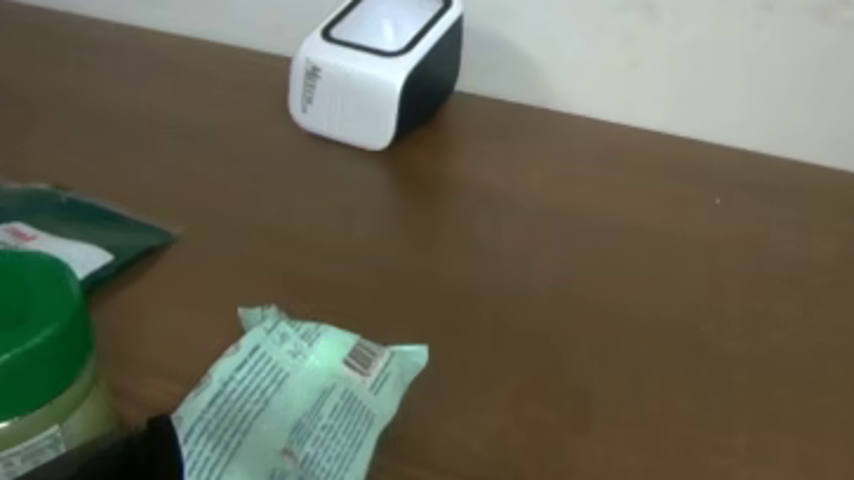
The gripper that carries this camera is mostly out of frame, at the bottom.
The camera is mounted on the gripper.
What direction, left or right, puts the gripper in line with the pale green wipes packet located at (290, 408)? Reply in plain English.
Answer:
Relative to the gripper, the pale green wipes packet located at (290, 408) is on the left.
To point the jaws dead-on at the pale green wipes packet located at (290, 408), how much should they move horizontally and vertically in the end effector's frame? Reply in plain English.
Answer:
The in-plane displacement from the gripper axis to the pale green wipes packet located at (290, 408) amounts to 9.2 cm to the left and 11.5 cm down.
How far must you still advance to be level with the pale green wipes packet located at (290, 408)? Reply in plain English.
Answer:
Depth-wise, along the approach, the pale green wipes packet located at (290, 408) lies in front of the fingers by 14.8 cm.
